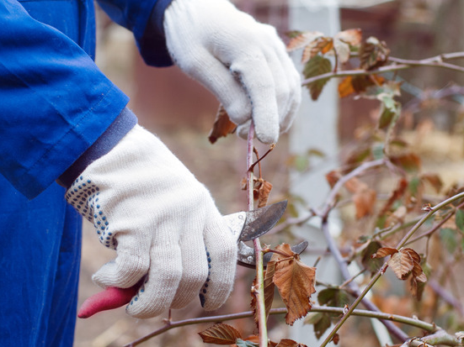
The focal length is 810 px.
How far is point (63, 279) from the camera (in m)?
0.75
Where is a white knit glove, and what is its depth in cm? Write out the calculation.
Pixel: (157, 228)
Edge pixels: (108, 154), (210, 308)
Size in pixels = sqrt((210 - 108)^2 + (308 - 154)^2) = 185 px
Real size ≈ 13.9 cm
Distance from the camera = focal length * real size / size in pixels = 810 * 13.9 / 185 = 60.9 cm
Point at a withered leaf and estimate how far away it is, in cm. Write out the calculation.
Pixel: (294, 282)
Edge pixels: (285, 243), (301, 318)
Size in pixels = sqrt((301 - 285)^2 + (318 - 243)^2) = 77 px
Real size ≈ 5.5 cm
Distance from the camera = focal length * real size / size in pixels = 810 * 5.5 / 77 = 57.9 cm
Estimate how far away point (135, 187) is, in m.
0.60
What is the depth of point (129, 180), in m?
0.60
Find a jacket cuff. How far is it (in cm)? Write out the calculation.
Pixel: (99, 146)
Edge pixels: (61, 185), (134, 113)
Size in pixels = sqrt((134 - 61)^2 + (185 - 113)^2) = 103 px
Real size ≈ 7.7 cm
Distance from the camera = focal length * real size / size in pixels = 810 * 7.7 / 103 = 60.6 cm
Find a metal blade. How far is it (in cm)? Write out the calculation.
Pixel: (251, 257)
Edge pixels: (237, 258), (308, 244)
Size in pixels = sqrt((308 - 237)^2 + (258 - 244)^2) = 72 px
Real size ≈ 5.7 cm
Distance from the camera = focal length * real size / size in pixels = 810 * 5.7 / 72 = 64.1 cm
